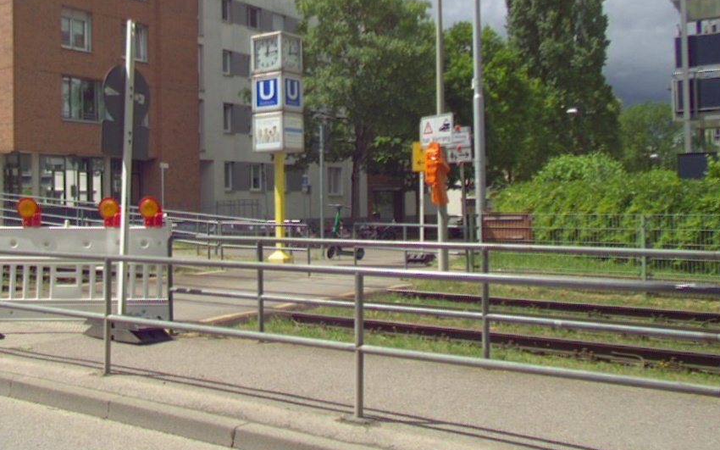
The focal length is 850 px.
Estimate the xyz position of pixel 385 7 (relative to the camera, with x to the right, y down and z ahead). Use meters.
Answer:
(1.06, -9.42, 38.24)

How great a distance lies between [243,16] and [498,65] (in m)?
17.3

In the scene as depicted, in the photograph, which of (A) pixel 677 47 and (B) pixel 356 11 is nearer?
(A) pixel 677 47

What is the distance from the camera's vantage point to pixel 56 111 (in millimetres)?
32142

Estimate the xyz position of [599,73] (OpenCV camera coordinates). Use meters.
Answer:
(20.75, -13.31, 81.23)

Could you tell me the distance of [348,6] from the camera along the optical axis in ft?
128

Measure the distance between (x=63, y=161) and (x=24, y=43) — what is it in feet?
17.4

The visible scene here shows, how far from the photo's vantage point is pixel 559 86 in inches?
2899

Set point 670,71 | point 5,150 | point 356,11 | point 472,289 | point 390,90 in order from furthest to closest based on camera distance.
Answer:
point 356,11 > point 390,90 > point 5,150 > point 670,71 > point 472,289

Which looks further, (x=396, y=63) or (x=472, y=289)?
(x=396, y=63)

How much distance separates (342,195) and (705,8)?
33215 mm

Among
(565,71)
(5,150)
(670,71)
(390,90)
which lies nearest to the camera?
(670,71)

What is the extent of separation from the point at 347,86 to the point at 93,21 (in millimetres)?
11098

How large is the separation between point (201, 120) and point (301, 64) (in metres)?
25.6

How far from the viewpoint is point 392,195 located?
5837 centimetres

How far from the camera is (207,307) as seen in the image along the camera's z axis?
1033cm

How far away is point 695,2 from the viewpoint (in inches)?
865

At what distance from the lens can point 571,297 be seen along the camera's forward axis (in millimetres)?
12896

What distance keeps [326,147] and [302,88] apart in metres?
2.87

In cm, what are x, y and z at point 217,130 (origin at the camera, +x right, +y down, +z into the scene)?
(-736, -471, 4317)

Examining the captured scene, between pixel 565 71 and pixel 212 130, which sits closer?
pixel 212 130

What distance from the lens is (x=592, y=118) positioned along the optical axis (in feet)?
265

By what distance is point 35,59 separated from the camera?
31.2 meters
